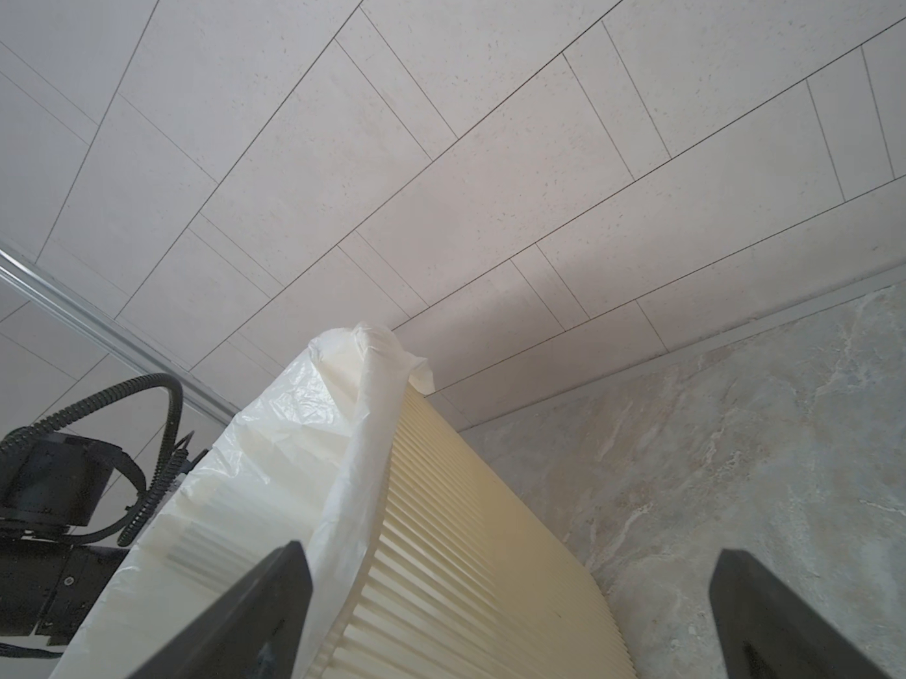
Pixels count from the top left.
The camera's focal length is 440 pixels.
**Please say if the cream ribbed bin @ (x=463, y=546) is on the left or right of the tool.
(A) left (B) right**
A

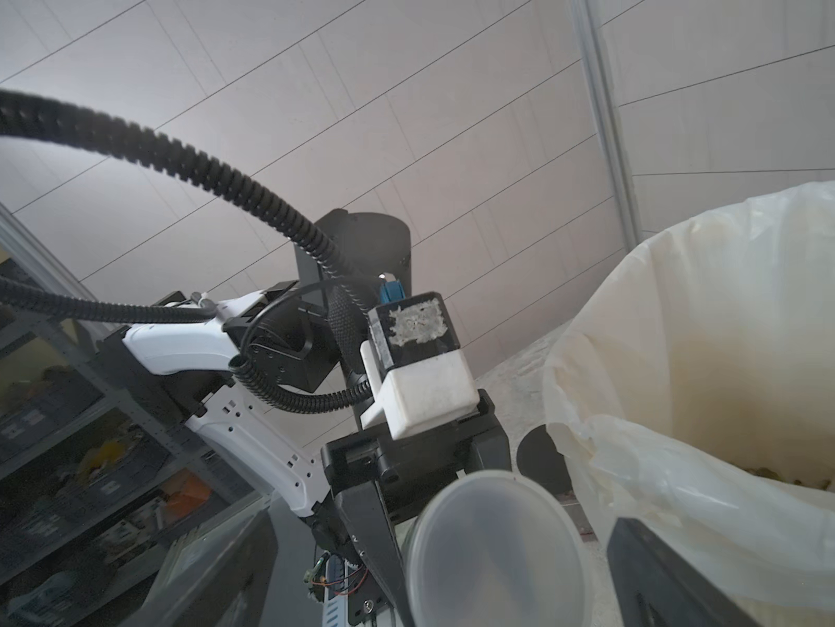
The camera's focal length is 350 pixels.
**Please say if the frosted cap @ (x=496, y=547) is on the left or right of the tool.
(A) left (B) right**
B

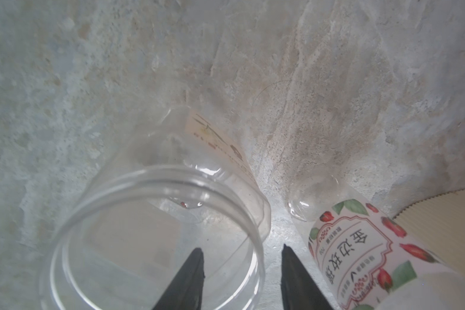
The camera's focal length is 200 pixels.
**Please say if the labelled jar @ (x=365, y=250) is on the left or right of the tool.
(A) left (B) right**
B

